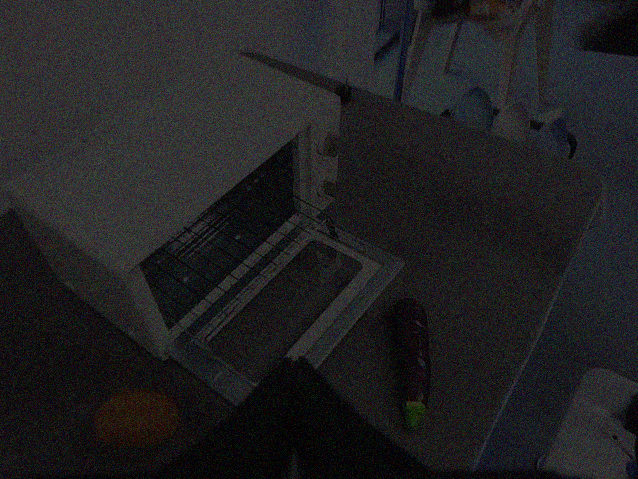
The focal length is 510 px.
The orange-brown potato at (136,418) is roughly 0.06 m across.
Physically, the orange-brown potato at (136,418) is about 0.09 m in length.
